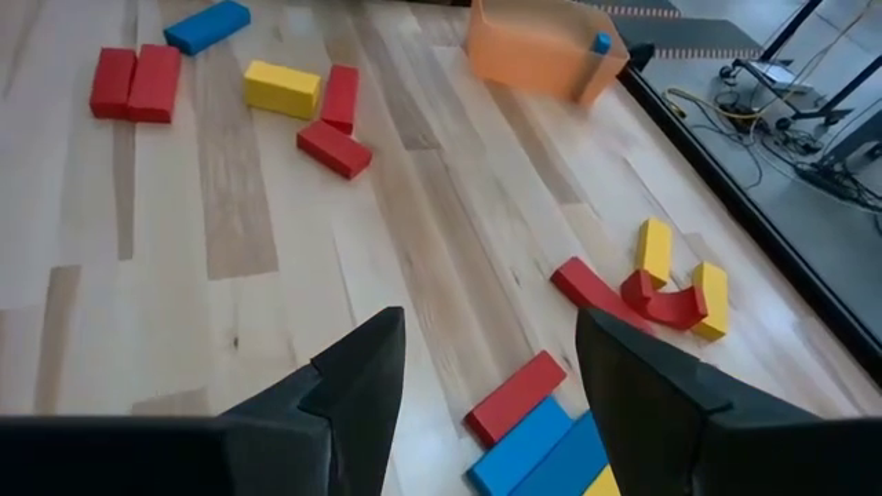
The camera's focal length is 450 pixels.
Operator: Suppose the image is mirrored across its vertical midline. Is the yellow block seen at (x=280, y=87) then right or left of centre? Answer in JSON.
Robot: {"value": "right"}
Operator: If an outpainting tool extended the scene outward past the blue block seen at (x=518, y=452), away from the yellow block seen at (x=280, y=87), which border would grow, right or left? Answer in JSON.
Robot: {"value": "right"}
Operator: A time-of-flight sensor at the camera times light round trips. Which gives the shorter round trip: the yellow block seen at (x=280, y=87) or the blue block seen at (x=518, y=452)? Answer in JSON.
Robot: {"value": "the blue block"}
Operator: When handing tools across in bottom-to-top image order, which of the yellow block seen at (x=280, y=87) or the red block seen at (x=498, y=414) passes over last? Answer in JSON.
Robot: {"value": "the yellow block"}
